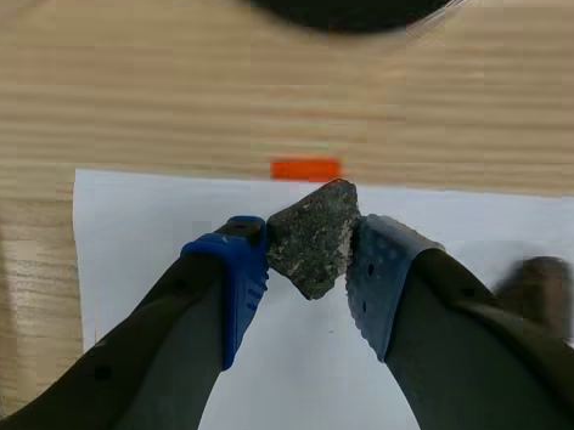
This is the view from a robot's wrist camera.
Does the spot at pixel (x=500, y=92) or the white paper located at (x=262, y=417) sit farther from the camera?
The white paper located at (x=262, y=417)

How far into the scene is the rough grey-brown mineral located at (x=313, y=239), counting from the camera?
Approximately 135 mm

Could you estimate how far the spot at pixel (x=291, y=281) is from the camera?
Approximately 141 mm

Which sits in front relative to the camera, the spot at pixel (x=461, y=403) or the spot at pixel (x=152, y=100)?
The spot at pixel (x=461, y=403)

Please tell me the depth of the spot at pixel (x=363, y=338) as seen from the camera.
Approximately 151 mm

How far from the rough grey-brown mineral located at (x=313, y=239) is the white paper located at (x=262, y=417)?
Approximately 67 mm

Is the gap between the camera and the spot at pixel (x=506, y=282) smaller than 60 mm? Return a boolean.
False

